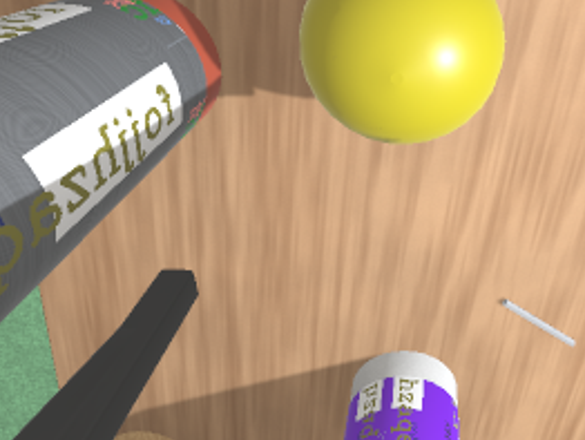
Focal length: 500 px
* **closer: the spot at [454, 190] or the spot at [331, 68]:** the spot at [331, 68]
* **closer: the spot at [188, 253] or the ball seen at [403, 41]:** the ball seen at [403, 41]
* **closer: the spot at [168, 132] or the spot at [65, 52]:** the spot at [65, 52]
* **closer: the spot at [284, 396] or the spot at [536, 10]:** the spot at [536, 10]
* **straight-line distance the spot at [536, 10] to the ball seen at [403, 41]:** 82 millimeters
